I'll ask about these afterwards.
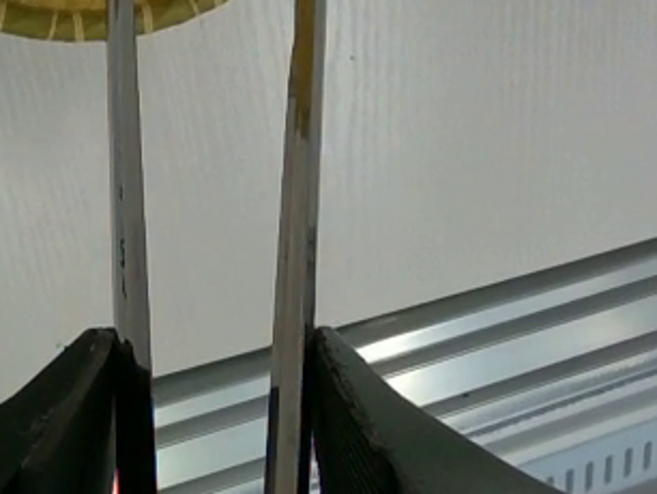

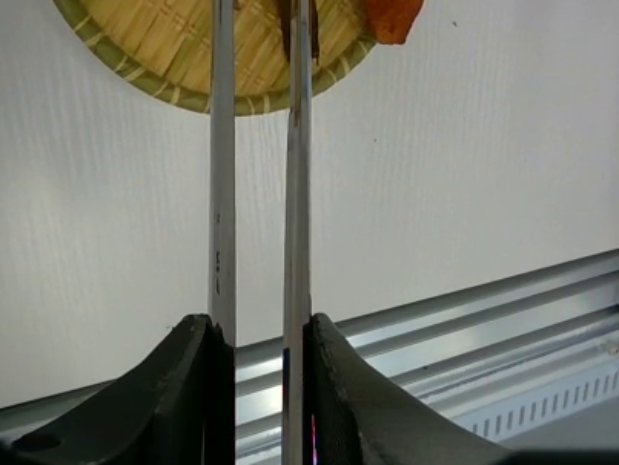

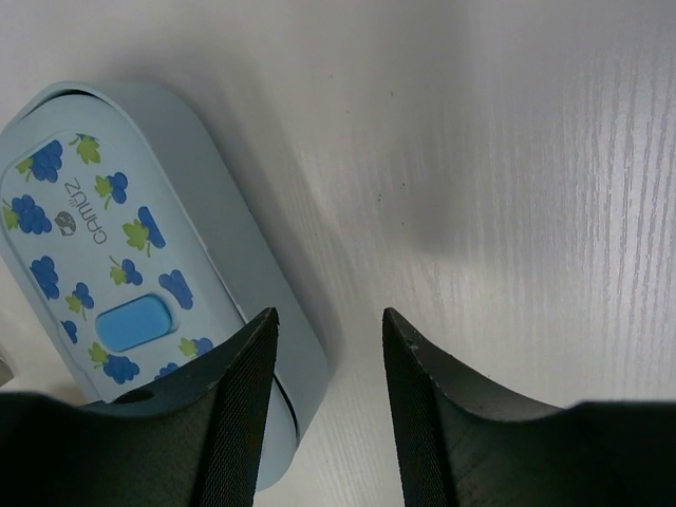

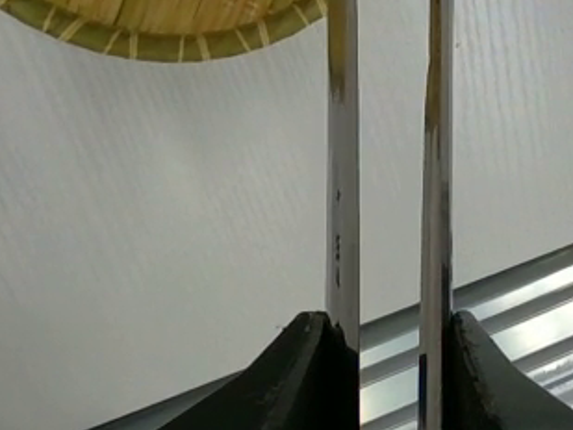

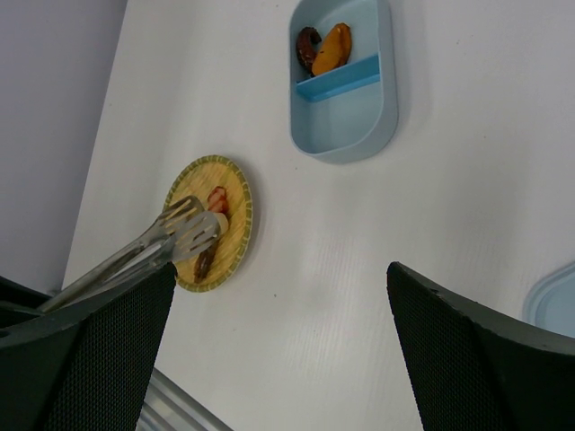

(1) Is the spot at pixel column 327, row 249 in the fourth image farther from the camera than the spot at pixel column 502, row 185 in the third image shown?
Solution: Yes
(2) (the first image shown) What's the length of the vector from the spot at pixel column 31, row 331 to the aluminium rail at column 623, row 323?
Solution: 26.4cm
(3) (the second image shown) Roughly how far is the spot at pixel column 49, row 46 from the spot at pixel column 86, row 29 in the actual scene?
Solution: 2.6cm
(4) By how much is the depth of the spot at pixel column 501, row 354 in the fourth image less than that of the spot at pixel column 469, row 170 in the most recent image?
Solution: 17.9cm
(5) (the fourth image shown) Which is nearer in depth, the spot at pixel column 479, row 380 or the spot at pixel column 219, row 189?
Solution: The spot at pixel column 479, row 380
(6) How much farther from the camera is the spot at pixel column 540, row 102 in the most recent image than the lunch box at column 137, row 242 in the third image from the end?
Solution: 10.4cm
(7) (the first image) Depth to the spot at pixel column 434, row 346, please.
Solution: 36.5cm
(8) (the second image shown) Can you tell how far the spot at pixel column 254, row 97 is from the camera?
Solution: 27.6cm
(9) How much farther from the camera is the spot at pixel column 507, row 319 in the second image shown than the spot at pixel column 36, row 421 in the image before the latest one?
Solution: 11.4cm
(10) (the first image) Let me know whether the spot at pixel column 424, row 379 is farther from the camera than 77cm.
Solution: No
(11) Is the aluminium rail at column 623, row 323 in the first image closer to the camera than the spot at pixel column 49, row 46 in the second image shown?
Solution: No
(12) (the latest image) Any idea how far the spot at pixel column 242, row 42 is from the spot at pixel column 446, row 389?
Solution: 50.8cm
